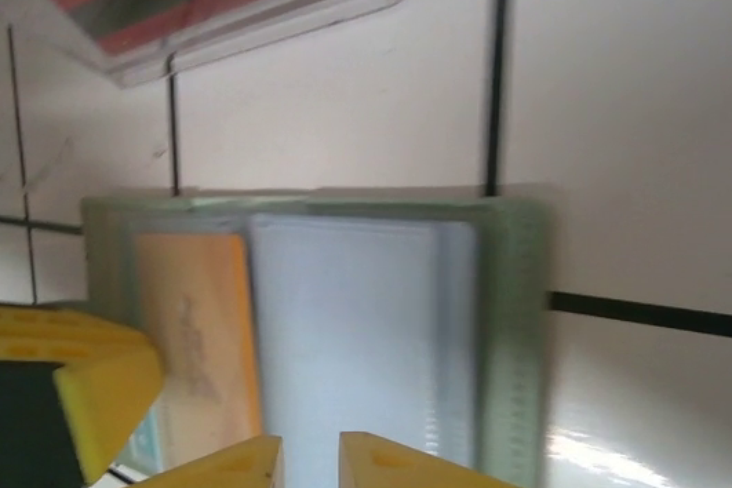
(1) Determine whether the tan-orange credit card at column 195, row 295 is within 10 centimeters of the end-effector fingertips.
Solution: yes
